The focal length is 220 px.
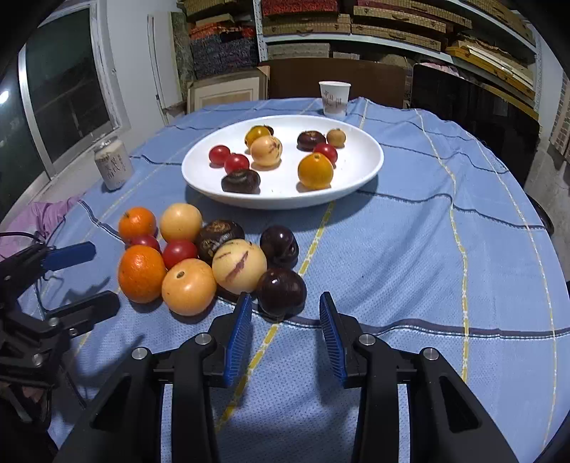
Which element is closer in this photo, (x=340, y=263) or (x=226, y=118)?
(x=340, y=263)

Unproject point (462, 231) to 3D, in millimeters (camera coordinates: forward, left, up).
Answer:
(184, -192, 12)

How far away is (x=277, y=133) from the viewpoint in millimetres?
337

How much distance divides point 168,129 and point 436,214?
62.6cm

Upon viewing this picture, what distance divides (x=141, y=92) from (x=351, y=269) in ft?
5.285

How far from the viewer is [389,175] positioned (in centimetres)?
26.1

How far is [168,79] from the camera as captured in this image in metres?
1.069

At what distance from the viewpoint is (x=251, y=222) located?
0.213m

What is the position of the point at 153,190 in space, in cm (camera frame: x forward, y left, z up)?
(28.1, 20.1, 7.9)

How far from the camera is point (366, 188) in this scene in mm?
241

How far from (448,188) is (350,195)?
13.3cm

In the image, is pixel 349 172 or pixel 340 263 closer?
pixel 340 263

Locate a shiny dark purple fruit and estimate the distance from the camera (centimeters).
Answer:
(281, 292), 13.6 centimeters

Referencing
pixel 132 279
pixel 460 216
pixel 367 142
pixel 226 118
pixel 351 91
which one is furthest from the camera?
pixel 351 91

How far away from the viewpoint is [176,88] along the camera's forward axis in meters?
1.171

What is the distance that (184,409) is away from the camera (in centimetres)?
4.3

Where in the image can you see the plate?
(371,160)

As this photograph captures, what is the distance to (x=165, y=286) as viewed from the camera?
0.139m

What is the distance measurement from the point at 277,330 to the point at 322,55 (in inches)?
57.09
